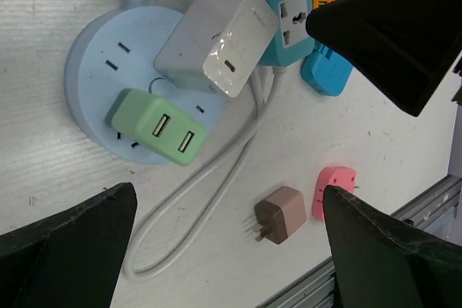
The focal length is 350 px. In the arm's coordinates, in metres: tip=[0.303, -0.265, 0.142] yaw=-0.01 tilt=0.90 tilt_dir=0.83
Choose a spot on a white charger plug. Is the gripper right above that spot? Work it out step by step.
White charger plug: pixel (221, 41)
Going straight down, the gripper lands at: (135, 150)
Offset right in the image ≈ 0.026 m
Offset up in the image ≈ 0.064 m
Image right, in the arm's axes = (cos(yaw), sin(yaw)) = (cos(-0.01), sin(-0.01)) = (1.000, -0.010)
Image up, in the arm's axes = (-sin(yaw), cos(yaw)) = (0.010, 1.000)
Move = offset right × image right + offset up × image up = 0.026 × (1.000, -0.010) + 0.064 × (0.010, 1.000) = (0.027, 0.064) m
New position = tip + move = (0.303, -0.265) + (0.027, 0.064) = (0.330, -0.201) m
Length of the move = √(0.027² + 0.064²) = 0.069 m
Lined up (within 0.02 m)? 0.069 ≥ 0.02, so no
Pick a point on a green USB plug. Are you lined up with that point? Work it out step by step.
Green USB plug: pixel (158, 127)
Going straight down, the gripper lands at: (135, 150)
Offset right in the image ≈ -0.005 m, after correcting for the viewing angle (in raw pixels, the point is right of the landing spot)
Offset up in the image ≈ 0.022 m
Image right, in the arm's axes = (cos(yaw), sin(yaw)) = (cos(-0.01), sin(-0.01)) = (1.000, -0.010)
Image up, in the arm's axes = (-sin(yaw), cos(yaw)) = (0.010, 1.000)
Move = offset right × image right + offset up × image up = -0.005 × (1.000, -0.010) + 0.022 × (0.010, 1.000) = (-0.005, 0.022) m
New position = tip + move = (0.303, -0.265) + (-0.005, 0.022) = (0.298, -0.243) m
Length of the move = √((-0.005)² + 0.022²) = 0.023 m
Lined up (within 0.02 m)? 0.023 ≥ 0.02, so no
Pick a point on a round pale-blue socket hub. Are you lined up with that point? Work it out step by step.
Round pale-blue socket hub: pixel (98, 54)
Going straight down, the gripper lands at: (135, 150)
Offset right in the image ≈ -0.018 m
Offset up in the image ≈ 0.059 m
Image right, in the arm's axes = (cos(yaw), sin(yaw)) = (cos(-0.01), sin(-0.01)) = (1.000, -0.010)
Image up, in the arm's axes = (-sin(yaw), cos(yaw)) = (0.010, 1.000)
Move = offset right × image right + offset up × image up = -0.018 × (1.000, -0.010) + 0.059 × (0.010, 1.000) = (-0.017, 0.059) m
New position = tip + move = (0.303, -0.265) + (-0.017, 0.059) = (0.286, -0.206) m
Length of the move = √((-0.017)² + 0.059²) = 0.061 m
Lined up (within 0.02 m)? 0.061 ≥ 0.02, so no
